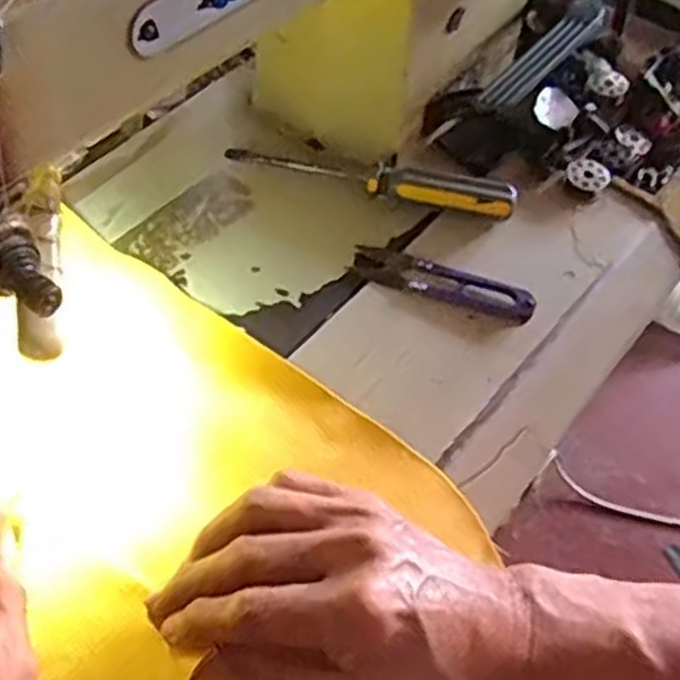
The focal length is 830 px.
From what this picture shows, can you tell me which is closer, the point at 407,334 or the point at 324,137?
the point at 407,334

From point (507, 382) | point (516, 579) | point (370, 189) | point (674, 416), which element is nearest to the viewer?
point (516, 579)

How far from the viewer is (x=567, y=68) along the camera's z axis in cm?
53.8

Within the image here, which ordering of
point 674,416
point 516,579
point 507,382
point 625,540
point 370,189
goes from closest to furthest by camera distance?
point 516,579
point 507,382
point 370,189
point 625,540
point 674,416

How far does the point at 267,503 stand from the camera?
332mm

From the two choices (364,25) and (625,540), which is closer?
(364,25)

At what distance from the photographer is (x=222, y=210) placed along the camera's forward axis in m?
0.478

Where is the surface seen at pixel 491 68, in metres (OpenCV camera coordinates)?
(0.097, -0.174, 0.534)

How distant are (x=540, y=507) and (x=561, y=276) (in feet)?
2.574

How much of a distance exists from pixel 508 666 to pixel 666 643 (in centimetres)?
6.4

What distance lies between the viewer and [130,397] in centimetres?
40.3

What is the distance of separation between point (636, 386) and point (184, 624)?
45.46 inches

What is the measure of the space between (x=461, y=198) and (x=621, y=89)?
162 millimetres

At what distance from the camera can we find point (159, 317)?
1.383ft

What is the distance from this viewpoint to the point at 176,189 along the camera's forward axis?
48.5cm

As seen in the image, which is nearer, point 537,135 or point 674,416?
point 537,135

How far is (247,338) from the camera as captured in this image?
42.0 centimetres

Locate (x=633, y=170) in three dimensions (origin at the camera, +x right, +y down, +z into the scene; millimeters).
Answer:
(181, -105, 517)

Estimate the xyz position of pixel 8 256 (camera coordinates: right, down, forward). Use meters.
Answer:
(-0.115, -0.029, 0.285)

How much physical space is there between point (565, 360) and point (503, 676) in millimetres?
278

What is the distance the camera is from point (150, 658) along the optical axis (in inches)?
12.95

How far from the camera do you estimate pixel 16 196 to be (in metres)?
0.277
